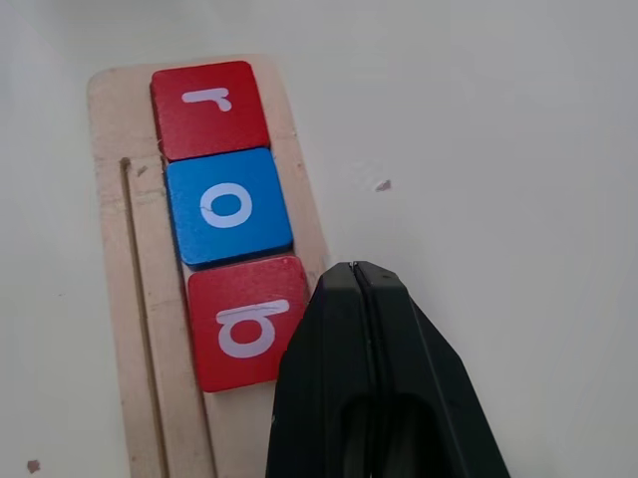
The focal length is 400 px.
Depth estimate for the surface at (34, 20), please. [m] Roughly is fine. 0.14
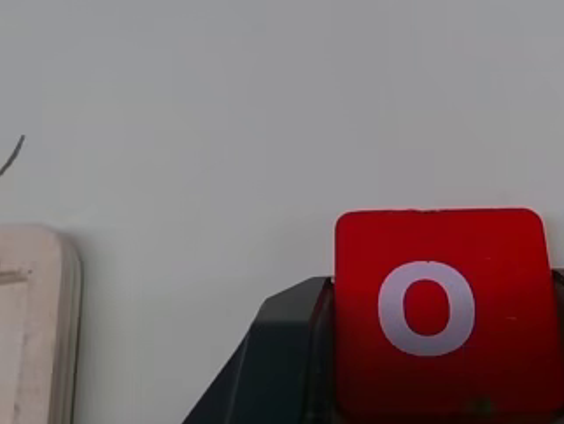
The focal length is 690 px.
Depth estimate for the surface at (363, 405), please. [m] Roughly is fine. 0.09
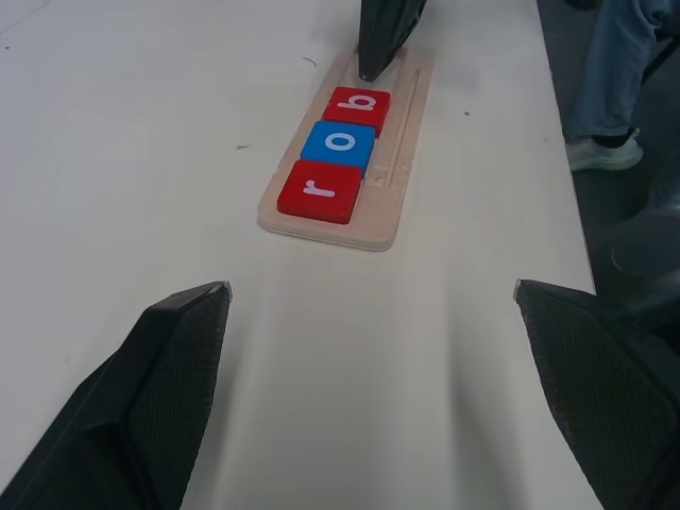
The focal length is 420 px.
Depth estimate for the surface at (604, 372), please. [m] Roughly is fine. 0.07
